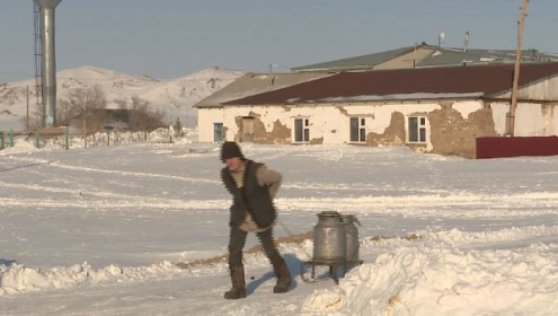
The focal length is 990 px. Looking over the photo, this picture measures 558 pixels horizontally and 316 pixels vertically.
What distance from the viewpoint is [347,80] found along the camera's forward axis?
57717 mm

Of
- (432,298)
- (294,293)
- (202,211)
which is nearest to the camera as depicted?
(432,298)

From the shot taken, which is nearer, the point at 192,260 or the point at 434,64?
the point at 192,260

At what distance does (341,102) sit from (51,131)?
3457 cm

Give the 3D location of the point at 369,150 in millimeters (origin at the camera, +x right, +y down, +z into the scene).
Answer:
(4181, -340, 45984)

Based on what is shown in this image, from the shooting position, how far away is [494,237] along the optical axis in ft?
59.5

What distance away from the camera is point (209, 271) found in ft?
48.4

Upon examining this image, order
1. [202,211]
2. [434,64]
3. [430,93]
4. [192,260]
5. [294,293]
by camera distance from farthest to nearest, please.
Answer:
[434,64]
[430,93]
[202,211]
[192,260]
[294,293]

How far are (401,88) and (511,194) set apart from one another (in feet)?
67.0

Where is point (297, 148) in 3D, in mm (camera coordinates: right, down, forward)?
(883, -470, 48501)

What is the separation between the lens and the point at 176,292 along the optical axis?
40.6 feet

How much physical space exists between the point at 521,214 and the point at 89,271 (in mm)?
12774

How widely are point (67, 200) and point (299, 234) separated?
11634mm

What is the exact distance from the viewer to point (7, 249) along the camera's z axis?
18083mm

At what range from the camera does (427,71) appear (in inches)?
2233

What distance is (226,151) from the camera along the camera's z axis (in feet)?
38.1

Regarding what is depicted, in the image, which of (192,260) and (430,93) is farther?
(430,93)

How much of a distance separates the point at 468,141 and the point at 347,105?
6.96m

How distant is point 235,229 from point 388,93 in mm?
37730

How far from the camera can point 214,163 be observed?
43853 millimetres

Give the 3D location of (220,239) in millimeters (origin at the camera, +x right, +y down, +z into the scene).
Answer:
(-1171, 1632, 19735)

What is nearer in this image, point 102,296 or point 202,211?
point 102,296

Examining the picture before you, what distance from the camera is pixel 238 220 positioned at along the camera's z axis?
11659 millimetres
